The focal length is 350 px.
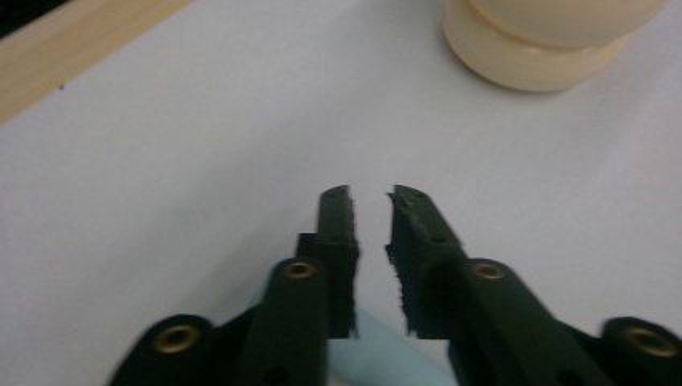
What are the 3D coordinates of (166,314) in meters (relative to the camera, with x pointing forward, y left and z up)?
(0.154, 0.078, -0.054)

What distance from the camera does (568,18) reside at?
15.5 cm

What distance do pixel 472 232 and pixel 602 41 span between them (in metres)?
0.111

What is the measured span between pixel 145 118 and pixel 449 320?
0.632 ft

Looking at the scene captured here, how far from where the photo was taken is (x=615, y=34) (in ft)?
0.537

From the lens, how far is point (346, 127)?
0.636ft

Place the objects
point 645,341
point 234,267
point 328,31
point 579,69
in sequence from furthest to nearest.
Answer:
point 328,31
point 579,69
point 234,267
point 645,341

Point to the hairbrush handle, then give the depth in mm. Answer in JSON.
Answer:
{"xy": [378, 354], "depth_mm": 148}

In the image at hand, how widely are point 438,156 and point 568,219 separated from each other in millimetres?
71

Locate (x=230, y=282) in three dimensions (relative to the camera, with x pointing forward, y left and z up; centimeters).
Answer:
(16.0, 5.1, -4.1)

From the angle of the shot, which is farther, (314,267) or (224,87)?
(224,87)

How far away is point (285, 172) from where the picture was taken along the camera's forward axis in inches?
7.20

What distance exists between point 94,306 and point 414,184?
0.527 ft

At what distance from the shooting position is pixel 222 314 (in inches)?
6.09

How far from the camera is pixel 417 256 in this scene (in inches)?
3.15

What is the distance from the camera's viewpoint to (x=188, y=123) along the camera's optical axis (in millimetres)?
195

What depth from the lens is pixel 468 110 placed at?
0.652ft

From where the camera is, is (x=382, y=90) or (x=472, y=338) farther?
(x=382, y=90)
